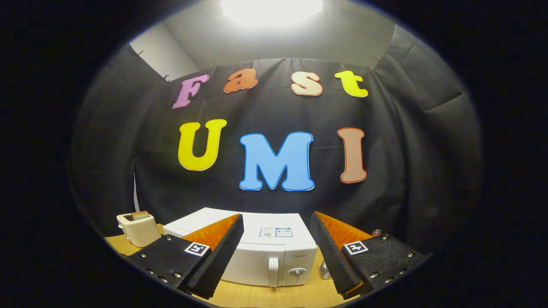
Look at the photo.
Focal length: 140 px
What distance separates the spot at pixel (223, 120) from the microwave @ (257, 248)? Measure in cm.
63.4

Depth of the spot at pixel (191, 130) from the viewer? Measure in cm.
63.8

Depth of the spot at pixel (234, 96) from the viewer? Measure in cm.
66.4

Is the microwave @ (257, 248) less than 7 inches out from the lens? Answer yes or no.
No

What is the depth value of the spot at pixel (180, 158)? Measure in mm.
610

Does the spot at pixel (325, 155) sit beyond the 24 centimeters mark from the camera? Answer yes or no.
Yes

